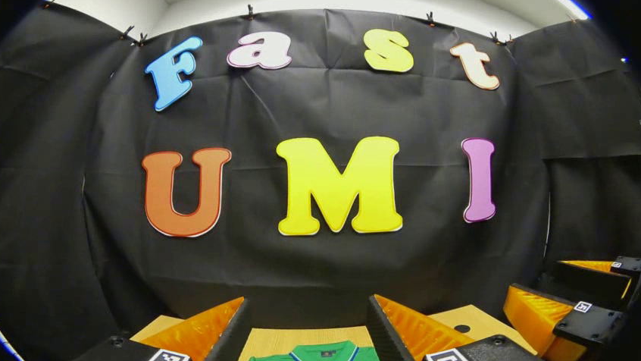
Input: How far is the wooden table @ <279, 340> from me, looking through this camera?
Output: 50.4 centimetres
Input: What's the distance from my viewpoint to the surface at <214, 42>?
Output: 73.9 centimetres
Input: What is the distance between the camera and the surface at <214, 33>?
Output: 74.4 centimetres
